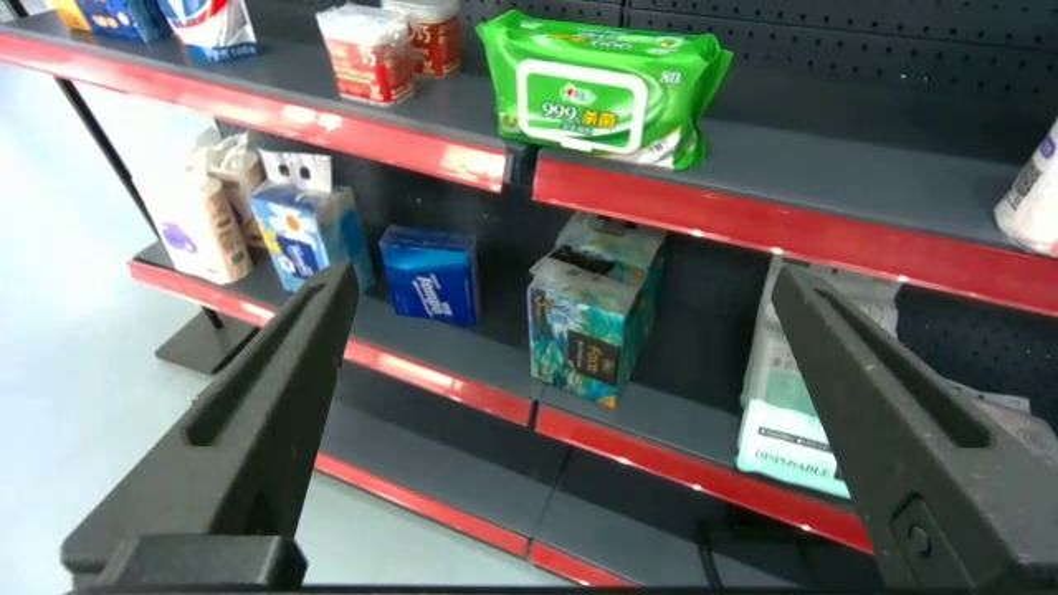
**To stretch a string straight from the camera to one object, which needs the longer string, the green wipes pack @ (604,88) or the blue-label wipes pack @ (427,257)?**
the blue-label wipes pack

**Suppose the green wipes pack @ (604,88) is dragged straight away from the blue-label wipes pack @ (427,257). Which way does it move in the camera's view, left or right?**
right

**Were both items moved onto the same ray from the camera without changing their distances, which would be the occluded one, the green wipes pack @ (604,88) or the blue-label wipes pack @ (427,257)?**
the blue-label wipes pack

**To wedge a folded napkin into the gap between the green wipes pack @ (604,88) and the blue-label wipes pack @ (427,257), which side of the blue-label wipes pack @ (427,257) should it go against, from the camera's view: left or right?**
right

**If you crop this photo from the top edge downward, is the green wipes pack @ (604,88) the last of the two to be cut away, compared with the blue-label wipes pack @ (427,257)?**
no

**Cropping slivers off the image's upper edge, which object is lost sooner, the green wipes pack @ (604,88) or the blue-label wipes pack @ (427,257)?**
the green wipes pack

